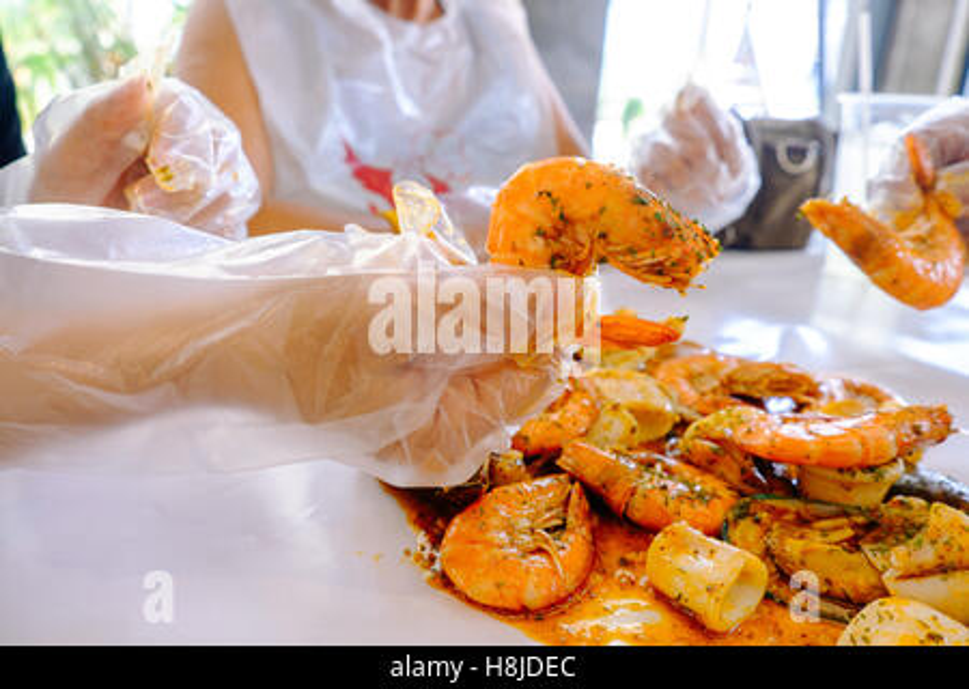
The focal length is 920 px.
Query: Report the longest visible dimension of the cooked shrimp at x=817, y=436. In mm, please. No need to be exact. Leave out the unit.
Result: 110
